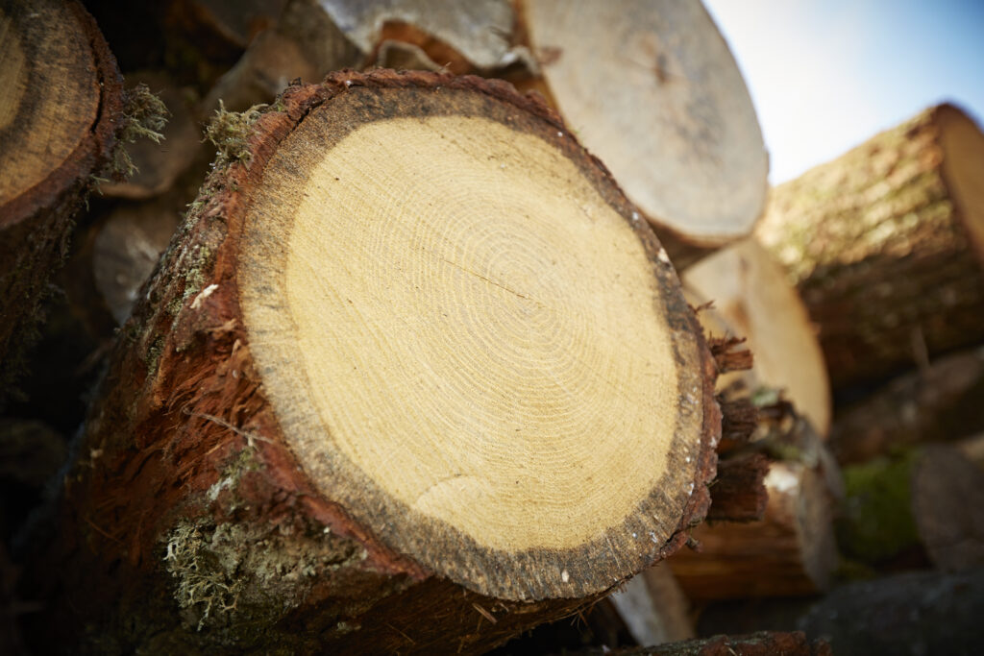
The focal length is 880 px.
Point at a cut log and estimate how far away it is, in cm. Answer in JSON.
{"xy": [764, 326], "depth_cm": 58.6}
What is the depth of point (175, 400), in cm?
25.1
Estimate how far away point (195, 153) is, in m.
0.399
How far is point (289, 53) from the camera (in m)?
0.394
